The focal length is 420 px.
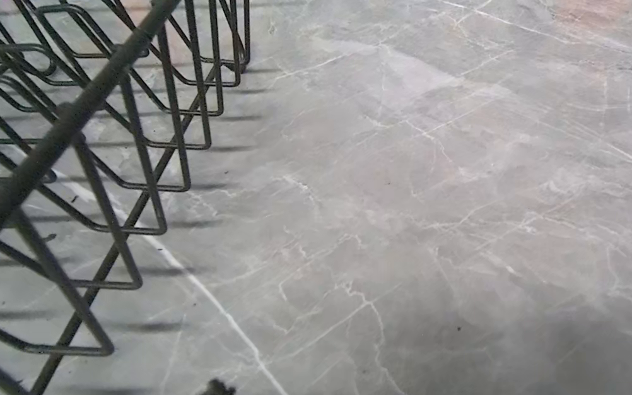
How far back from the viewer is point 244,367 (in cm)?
19.8

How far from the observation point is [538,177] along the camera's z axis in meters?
0.207

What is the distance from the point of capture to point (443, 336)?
177 millimetres

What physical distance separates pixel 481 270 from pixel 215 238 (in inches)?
5.35

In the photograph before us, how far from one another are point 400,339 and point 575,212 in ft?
0.343

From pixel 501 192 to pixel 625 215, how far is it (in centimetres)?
6.3

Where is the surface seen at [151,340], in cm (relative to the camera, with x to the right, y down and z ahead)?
(-6.6, 5.7, 21.8)

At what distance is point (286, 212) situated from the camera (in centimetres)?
24.0

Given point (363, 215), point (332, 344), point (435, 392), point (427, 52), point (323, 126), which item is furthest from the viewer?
point (427, 52)

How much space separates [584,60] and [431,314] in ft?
0.652

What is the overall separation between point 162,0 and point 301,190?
0.113 m

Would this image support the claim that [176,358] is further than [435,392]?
Yes

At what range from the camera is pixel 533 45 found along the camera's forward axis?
0.888ft

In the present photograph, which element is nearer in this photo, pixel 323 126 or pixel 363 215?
pixel 363 215

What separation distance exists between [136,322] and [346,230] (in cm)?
9.9

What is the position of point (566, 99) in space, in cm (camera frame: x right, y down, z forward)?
(15.6, -5.7, 23.3)

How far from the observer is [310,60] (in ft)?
1.047

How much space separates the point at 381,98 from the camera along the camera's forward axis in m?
0.275

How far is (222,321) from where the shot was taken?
0.214m

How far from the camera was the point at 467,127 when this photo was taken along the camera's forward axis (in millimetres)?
241

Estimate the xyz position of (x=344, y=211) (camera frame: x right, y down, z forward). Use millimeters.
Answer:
(17, 6, 230)

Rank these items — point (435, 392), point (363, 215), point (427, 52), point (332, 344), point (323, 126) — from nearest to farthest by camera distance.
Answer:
point (435, 392), point (332, 344), point (363, 215), point (323, 126), point (427, 52)

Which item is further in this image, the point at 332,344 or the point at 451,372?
the point at 332,344
